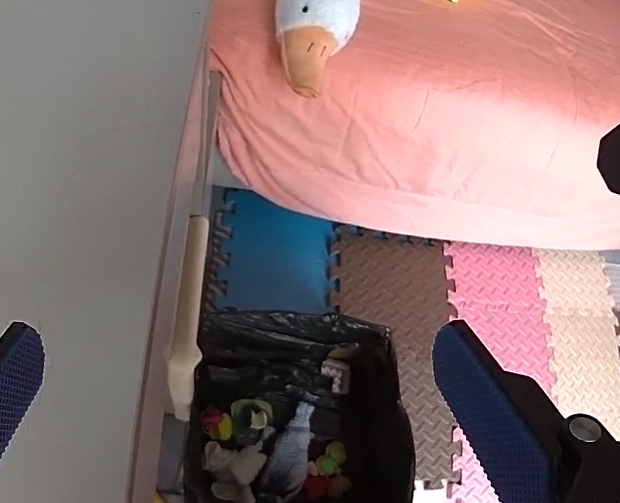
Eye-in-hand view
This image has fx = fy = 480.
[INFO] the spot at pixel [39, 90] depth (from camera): 24.0 centimetres
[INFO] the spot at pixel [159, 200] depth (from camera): 22.5 centimetres
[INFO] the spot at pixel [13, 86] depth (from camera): 23.8 centimetres
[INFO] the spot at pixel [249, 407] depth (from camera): 85.5 centimetres
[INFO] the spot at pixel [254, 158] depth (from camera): 87.8 centimetres
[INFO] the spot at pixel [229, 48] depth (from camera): 70.9 centimetres
